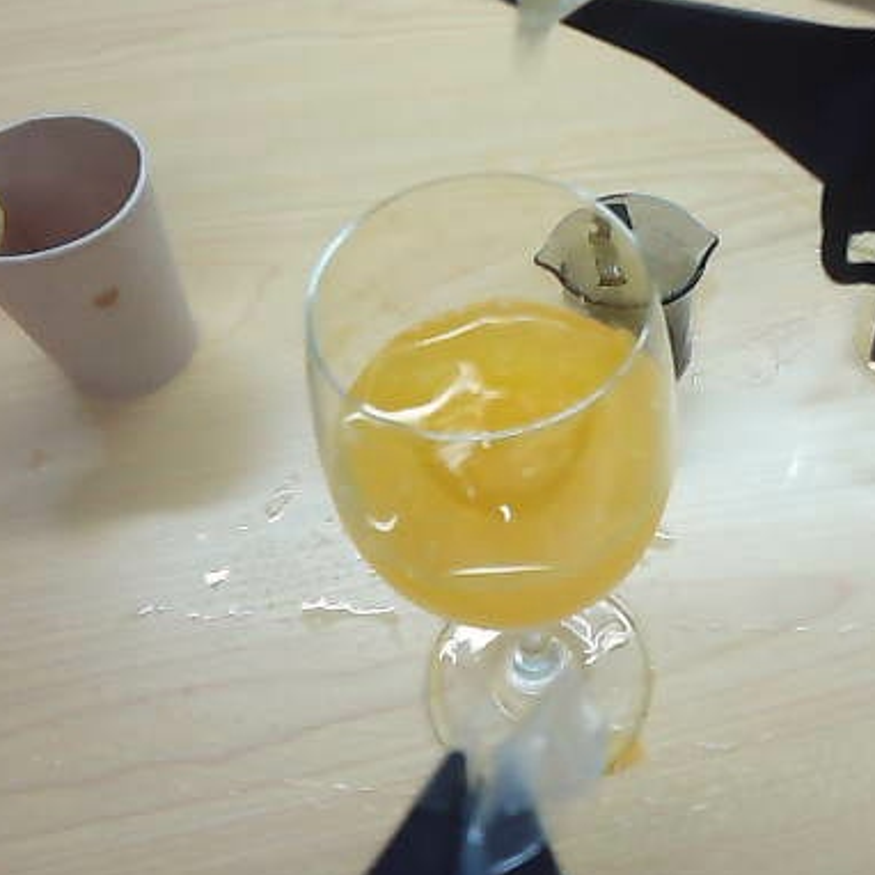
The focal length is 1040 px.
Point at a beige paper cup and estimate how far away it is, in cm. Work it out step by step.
Location: (83, 271)
Edge pixels: (25, 122), (100, 394)
Size in the image = sqrt((100 - 25)**2 + (394 - 122)**2) = 282 px
Actual size ~ 10.6 cm
Depth = focal length * actual size / size in the image = 1040 * 10.6 / 282 = 39.1 cm
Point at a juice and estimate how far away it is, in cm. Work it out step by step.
Location: (500, 511)
Edge pixels: (344, 409), (661, 514)
Size in the image = sqrt((661 - 344)**2 + (514 - 409)**2) = 334 px
Actual size ~ 7.1 cm
Depth = focal length * actual size / size in the image = 1040 * 7.1 / 334 = 22.1 cm
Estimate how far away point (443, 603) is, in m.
0.214
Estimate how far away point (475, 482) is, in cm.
20.2
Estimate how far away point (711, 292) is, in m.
0.450
